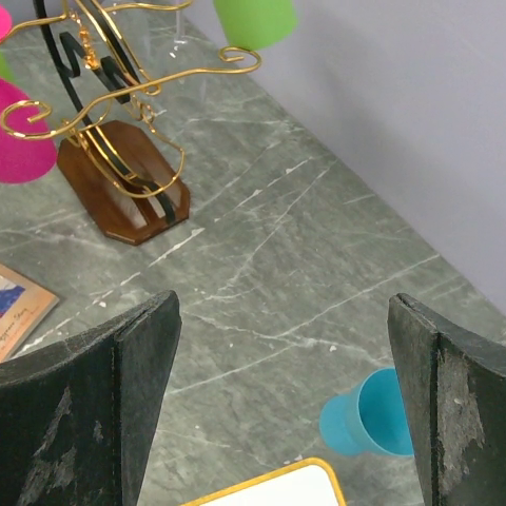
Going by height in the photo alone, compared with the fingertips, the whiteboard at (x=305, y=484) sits lower.
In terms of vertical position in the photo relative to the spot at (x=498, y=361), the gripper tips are further up.
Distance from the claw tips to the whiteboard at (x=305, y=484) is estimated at 30.9 cm.
